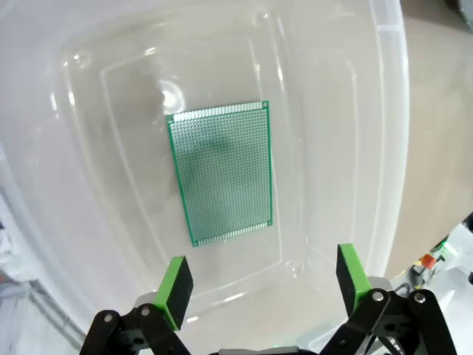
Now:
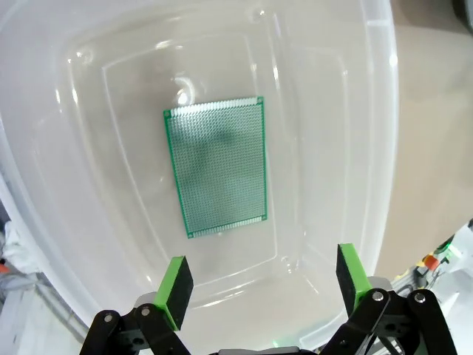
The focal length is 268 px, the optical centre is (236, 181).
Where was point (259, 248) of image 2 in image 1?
[263, 254]
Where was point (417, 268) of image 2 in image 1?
[413, 266]
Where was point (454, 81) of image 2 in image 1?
[451, 82]
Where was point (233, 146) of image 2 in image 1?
[238, 152]
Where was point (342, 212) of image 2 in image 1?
[349, 216]
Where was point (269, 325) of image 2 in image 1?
[272, 330]
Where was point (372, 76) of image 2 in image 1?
[383, 80]
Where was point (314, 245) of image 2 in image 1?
[318, 248]
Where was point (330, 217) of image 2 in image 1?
[336, 220]
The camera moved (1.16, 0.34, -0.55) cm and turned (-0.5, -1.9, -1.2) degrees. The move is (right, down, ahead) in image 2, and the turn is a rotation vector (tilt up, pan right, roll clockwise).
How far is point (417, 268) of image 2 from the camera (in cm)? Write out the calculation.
Match in image 1: (413, 266)
Lens distortion: too large to triangulate
Depth by eye ≈ 74.0 cm
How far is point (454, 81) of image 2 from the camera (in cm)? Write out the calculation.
Match in image 1: (451, 82)
Lens distortion: too large to triangulate
Depth by eye ≈ 28.3 cm
